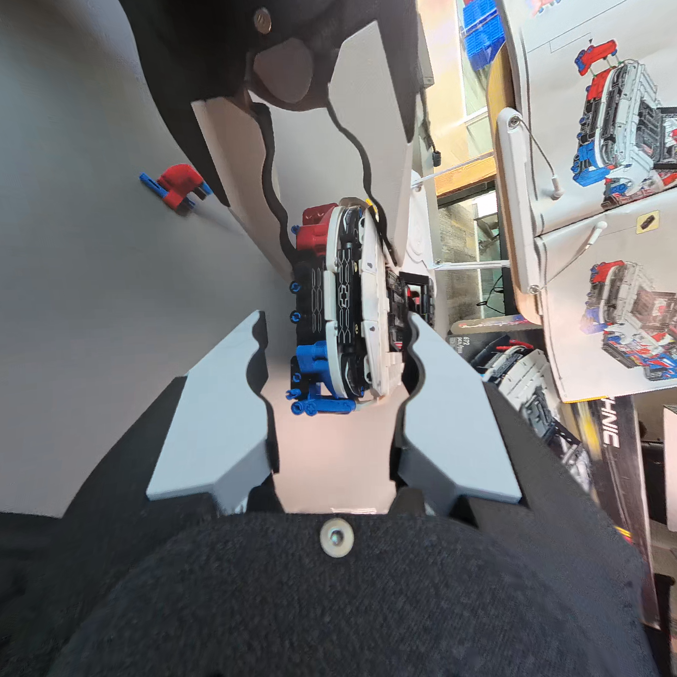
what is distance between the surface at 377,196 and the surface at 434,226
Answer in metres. 0.481 metres
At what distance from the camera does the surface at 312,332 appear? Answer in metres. 0.141 metres
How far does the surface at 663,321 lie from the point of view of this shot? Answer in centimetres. 36.7 centimetres
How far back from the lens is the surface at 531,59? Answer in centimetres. 26.6 centimetres
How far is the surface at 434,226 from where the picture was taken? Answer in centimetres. 55.9 centimetres
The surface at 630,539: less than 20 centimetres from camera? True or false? false
